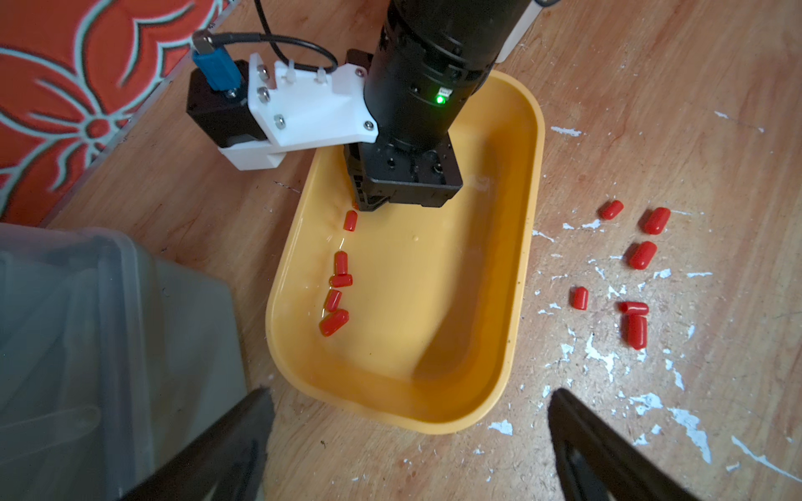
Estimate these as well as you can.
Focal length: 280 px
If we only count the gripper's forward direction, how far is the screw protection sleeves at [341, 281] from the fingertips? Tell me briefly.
About 150 mm, forward only.

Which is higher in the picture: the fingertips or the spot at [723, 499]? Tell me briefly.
In the picture, the fingertips appear higher than the spot at [723, 499].

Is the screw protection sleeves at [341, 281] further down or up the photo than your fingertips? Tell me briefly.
The screw protection sleeves at [341, 281] is further up in the photo.

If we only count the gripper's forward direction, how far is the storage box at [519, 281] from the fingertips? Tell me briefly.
About 94 mm, forward only.

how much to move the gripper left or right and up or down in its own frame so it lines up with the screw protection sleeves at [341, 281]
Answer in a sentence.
It's 57 mm to the left and 56 mm down in the gripper's frame.

